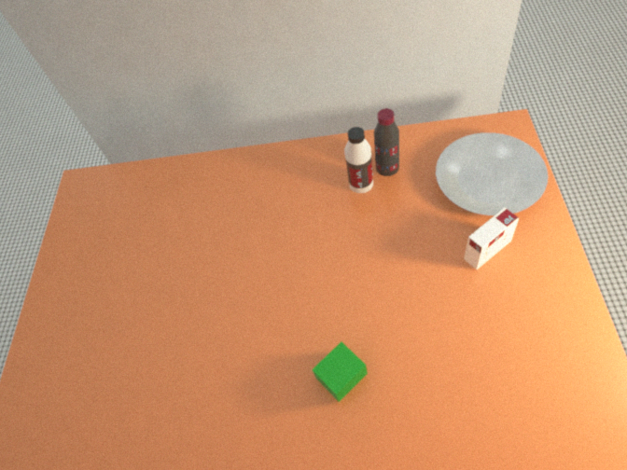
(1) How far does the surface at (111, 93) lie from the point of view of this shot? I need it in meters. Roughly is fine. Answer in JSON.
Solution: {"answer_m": 1.20}
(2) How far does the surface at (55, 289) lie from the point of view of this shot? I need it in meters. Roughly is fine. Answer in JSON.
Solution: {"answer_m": 0.97}
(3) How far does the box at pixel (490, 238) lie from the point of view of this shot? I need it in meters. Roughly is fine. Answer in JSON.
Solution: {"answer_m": 0.81}
